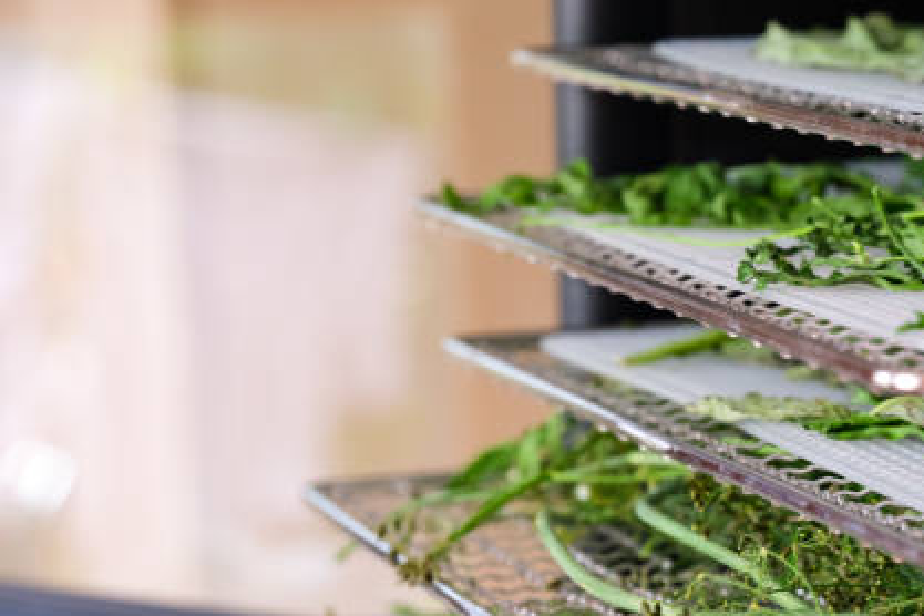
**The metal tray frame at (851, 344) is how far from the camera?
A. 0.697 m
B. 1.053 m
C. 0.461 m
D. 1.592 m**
B

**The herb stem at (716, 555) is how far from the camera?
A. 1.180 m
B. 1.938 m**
A

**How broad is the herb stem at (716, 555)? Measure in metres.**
0.006 m.

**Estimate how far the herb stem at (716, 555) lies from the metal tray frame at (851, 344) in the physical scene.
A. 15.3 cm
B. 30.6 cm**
A

